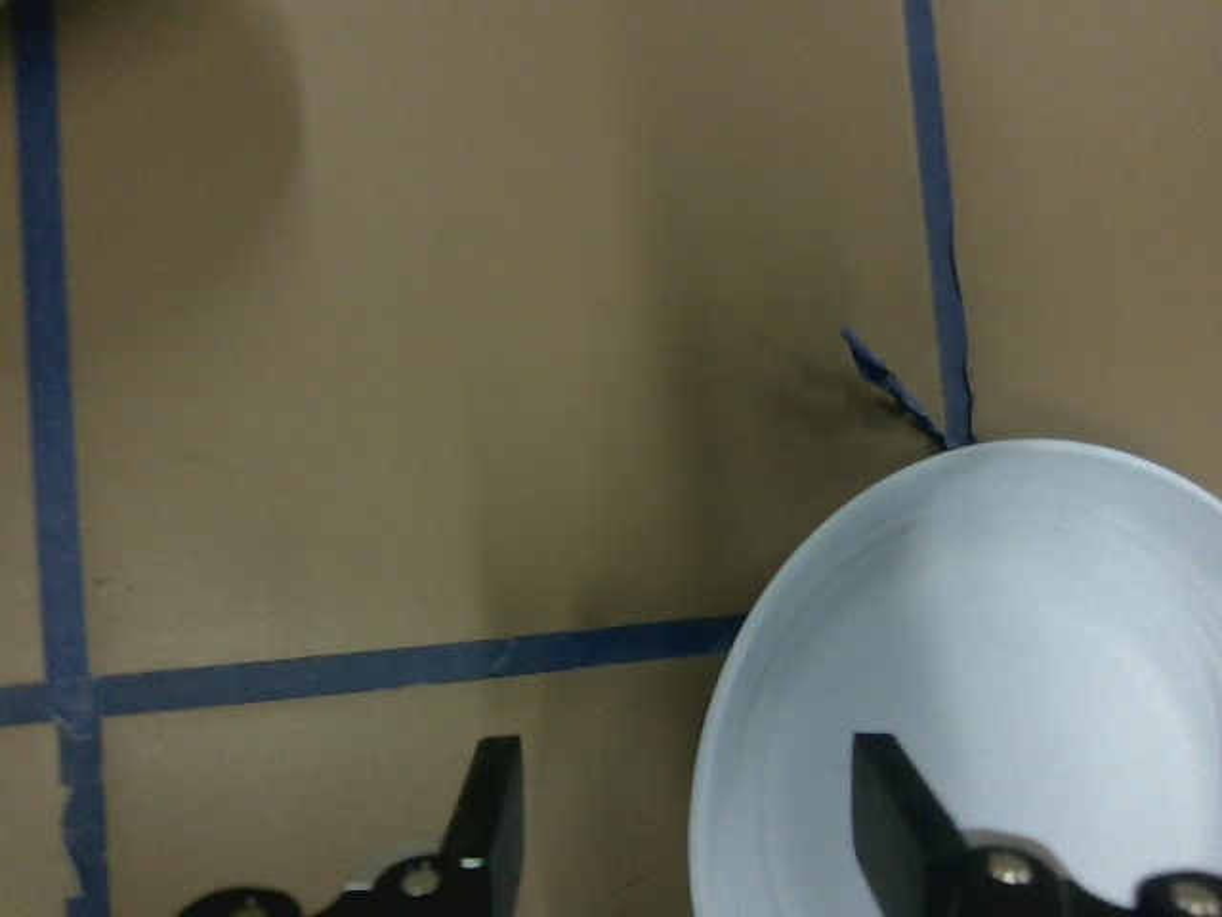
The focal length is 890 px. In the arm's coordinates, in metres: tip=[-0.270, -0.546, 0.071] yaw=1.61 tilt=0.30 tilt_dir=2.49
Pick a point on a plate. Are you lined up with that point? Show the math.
Plate: at (1007, 610)
Where the gripper would land: (609, 712)
Offset right in the image ≈ 0.117 m
Offset up in the image ≈ 0.024 m
Image right, in the arm's axes = (cos(yaw), sin(yaw)) = (cos(1.61), sin(1.61)) = (-0.039, 0.999)
Image up, in the arm's axes = (-sin(yaw), cos(yaw)) = (-0.999, -0.039)
Move = offset right × image right + offset up × image up = 0.117 × (-0.039, 0.999) + 0.024 × (-0.999, -0.039) = (-0.029, 0.116) m
Target = tip + move = (-0.270, -0.546) + (-0.029, 0.116) = (-0.299, -0.430) m
Distance to move = √((-0.029)² + 0.116²) = 0.120 m
Lined up (within 0.02 m)? 0.120 ≥ 0.02, so no
